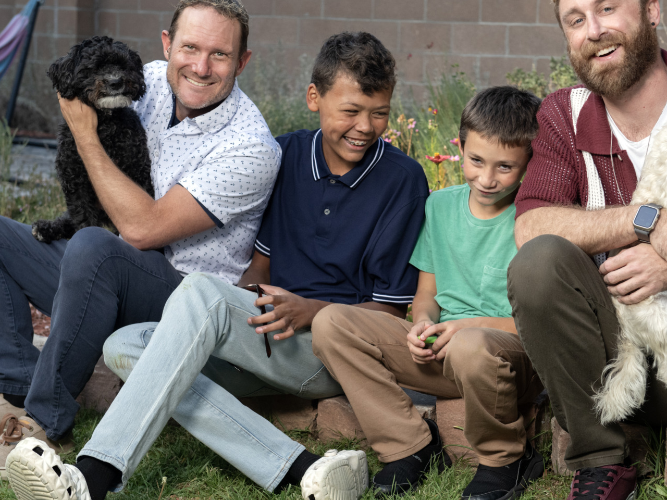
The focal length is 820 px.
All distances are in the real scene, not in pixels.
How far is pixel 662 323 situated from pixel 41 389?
1.87m

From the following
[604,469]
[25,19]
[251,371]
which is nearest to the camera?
[604,469]

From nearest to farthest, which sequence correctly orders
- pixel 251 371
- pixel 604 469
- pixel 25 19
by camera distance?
1. pixel 604 469
2. pixel 251 371
3. pixel 25 19

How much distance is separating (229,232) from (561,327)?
4.13 feet

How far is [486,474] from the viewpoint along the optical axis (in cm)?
245

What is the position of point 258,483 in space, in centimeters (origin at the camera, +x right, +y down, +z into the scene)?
(-23, 70, 251)

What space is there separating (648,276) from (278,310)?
110 centimetres

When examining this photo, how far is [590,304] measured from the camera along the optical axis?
87.5 inches

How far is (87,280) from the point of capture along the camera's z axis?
2.58 meters

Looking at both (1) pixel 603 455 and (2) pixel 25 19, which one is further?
(2) pixel 25 19

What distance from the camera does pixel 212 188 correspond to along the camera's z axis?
2.75 m

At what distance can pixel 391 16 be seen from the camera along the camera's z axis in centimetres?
735

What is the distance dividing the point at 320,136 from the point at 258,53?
5206 millimetres

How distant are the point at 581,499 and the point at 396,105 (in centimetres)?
430

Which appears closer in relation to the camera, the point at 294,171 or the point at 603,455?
the point at 603,455

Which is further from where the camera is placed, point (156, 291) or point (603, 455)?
point (156, 291)

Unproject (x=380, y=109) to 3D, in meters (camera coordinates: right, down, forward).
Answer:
(0.16, -0.49, 2.85)

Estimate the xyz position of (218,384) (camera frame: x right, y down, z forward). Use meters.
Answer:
(-0.36, 0.42, 2.62)

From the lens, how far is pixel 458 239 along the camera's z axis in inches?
107

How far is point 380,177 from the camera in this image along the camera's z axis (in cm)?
285

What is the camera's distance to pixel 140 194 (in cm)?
278

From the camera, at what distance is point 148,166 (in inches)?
120

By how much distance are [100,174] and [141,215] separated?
0.22 m
